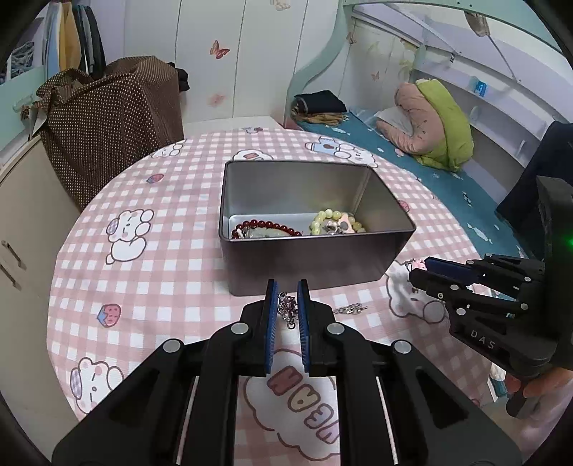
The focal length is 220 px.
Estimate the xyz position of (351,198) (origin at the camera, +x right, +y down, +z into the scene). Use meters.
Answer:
(0.072, -0.036, 0.237)

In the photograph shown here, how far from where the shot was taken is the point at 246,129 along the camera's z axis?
0.40 meters

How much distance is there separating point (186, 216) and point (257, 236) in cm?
8.6

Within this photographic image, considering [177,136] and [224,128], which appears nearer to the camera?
[177,136]

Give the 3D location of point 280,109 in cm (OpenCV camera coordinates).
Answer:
(-4.6, -86.6, 140.1)

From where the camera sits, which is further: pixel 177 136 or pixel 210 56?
pixel 210 56

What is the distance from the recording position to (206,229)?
8.36 inches

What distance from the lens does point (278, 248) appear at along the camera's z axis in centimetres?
13.1

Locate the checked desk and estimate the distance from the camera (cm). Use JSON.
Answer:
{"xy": [172, 272], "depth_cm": 17.3}

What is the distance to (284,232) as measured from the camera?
0.694 ft

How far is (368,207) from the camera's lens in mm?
217

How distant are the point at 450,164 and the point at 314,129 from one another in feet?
3.02

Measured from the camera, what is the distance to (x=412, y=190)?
1.056 ft

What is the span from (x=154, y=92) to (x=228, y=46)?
0.75 m

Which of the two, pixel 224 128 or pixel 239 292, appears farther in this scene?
pixel 224 128

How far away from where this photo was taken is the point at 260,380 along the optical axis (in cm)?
12.4

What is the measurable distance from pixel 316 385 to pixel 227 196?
174 mm

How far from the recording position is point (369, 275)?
18.2 cm
